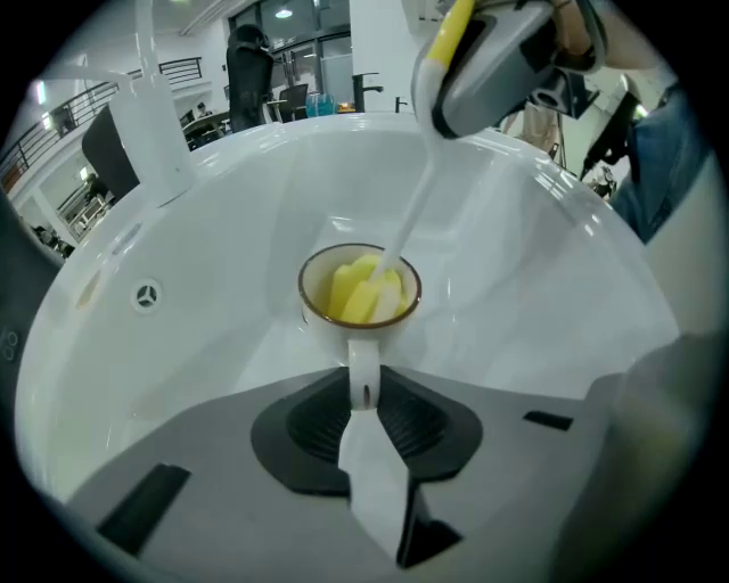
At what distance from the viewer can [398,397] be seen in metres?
0.075

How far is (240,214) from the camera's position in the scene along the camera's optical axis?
0.503 ft

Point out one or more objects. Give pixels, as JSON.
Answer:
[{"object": "cup", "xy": [359, 287]}]

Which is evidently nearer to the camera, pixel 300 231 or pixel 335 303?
pixel 335 303

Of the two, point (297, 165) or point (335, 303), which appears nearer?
point (335, 303)

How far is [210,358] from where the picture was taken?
0.128 metres

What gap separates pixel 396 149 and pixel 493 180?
0.134 m

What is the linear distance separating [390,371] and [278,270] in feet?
0.610

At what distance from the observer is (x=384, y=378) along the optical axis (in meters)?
0.088

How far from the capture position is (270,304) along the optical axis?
199 millimetres

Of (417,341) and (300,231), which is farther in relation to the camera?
(300,231)

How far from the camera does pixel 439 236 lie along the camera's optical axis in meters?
0.244

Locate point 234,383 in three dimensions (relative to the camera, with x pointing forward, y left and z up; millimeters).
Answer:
(142, 135, -104)

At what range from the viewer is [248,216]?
163mm

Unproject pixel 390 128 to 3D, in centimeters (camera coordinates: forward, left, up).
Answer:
(18.4, -3.8, 21.6)

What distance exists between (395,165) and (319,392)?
0.270 m

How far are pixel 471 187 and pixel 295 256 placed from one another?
0.266 m

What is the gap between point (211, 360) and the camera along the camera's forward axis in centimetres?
12.9
